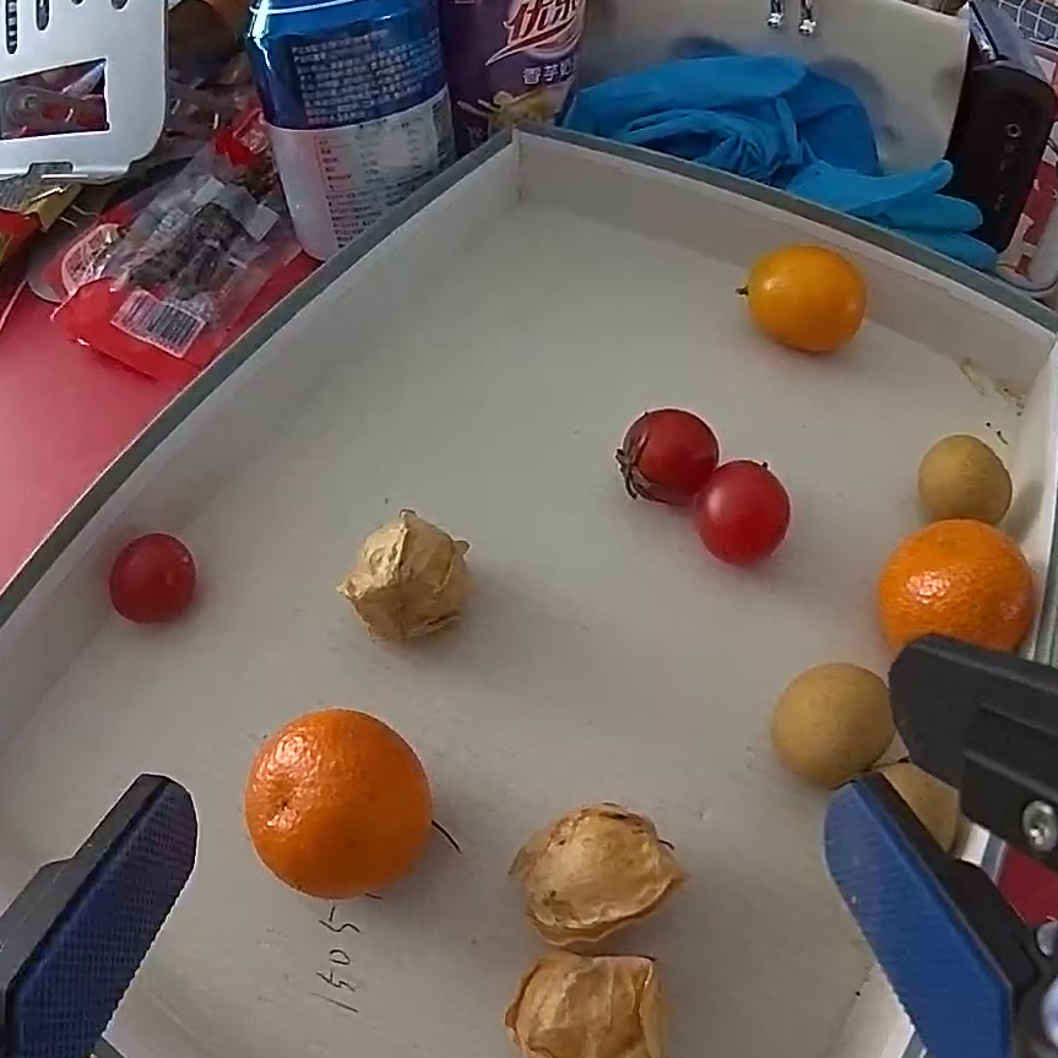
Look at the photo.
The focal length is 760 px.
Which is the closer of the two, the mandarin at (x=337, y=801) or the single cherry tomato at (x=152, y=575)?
The mandarin
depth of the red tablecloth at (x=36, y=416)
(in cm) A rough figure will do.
23 cm
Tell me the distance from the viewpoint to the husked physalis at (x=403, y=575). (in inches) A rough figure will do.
6 in
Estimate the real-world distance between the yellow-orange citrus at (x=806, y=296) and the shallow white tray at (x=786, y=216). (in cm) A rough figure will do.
4 cm
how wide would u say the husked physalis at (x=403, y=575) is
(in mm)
26 mm
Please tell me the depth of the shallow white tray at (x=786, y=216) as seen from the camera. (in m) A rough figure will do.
0.22 m
